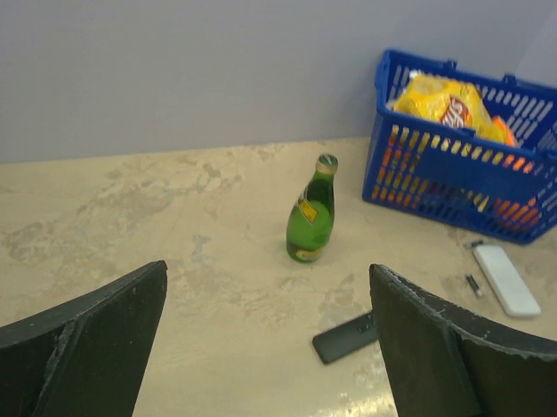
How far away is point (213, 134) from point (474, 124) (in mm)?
489

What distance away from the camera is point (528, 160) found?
1.665ft

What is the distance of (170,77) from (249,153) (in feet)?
0.696

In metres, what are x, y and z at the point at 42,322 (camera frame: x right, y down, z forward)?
(-0.057, 0.027, 0.084)

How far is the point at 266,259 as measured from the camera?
0.549 metres

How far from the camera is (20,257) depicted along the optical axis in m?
0.499

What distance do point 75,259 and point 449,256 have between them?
1.986 ft

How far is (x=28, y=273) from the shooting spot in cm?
48.3

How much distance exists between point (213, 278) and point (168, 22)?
0.414m

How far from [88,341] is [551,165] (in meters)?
0.622

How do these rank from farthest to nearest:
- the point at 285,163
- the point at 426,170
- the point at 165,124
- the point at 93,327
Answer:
the point at 285,163 > the point at 165,124 > the point at 426,170 > the point at 93,327

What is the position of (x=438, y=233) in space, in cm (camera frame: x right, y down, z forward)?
(29.8, 4.7, 63.8)

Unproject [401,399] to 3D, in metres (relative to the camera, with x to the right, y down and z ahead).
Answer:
(0.039, 0.060, 0.106)

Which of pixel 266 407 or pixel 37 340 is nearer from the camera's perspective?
pixel 37 340

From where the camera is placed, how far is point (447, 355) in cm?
7.6

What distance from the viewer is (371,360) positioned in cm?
45.3

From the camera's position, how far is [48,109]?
597 millimetres

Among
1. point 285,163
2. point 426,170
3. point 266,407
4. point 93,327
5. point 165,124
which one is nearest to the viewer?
point 93,327

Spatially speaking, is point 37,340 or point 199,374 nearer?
point 37,340

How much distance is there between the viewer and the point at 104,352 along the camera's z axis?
0.319 feet

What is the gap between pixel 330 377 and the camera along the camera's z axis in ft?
1.412

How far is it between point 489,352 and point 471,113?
620mm
